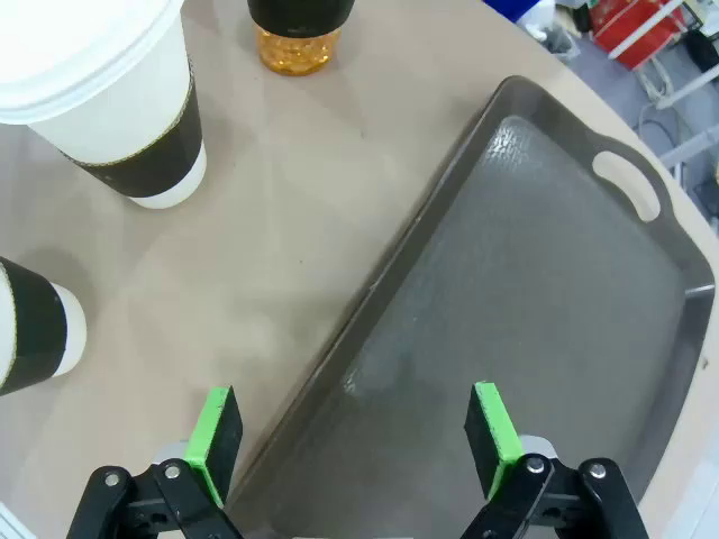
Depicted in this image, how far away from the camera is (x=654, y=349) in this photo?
11.51 inches

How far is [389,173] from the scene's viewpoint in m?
0.27

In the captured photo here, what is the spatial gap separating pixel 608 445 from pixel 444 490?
0.15 meters

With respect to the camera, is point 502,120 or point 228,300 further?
point 502,120

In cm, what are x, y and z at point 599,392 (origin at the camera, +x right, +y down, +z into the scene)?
(18.8, 8.9, 27.5)

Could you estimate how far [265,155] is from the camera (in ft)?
0.83

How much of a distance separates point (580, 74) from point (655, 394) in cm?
179.1

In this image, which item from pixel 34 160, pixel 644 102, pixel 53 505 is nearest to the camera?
pixel 53 505

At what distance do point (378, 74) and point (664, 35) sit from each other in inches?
80.69

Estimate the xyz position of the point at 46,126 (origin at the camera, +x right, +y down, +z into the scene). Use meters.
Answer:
(-0.103, -0.050, 0.099)

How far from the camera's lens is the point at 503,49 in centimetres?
30.6

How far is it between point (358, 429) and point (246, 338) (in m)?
0.09

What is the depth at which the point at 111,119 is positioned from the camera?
118mm

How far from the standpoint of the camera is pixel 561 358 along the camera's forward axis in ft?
0.89

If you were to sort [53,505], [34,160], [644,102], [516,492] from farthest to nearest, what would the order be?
[644,102] → [34,160] → [53,505] → [516,492]

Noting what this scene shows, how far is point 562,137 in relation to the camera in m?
0.29

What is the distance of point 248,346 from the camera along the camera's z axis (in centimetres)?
23.7

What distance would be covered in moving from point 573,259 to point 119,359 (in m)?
0.33

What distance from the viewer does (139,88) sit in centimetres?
11.6

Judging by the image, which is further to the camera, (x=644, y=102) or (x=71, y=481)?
(x=644, y=102)

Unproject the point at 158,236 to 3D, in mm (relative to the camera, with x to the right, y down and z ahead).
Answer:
(-127, -27, 235)

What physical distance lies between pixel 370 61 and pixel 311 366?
0.22 metres

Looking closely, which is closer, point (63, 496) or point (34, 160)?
point (63, 496)
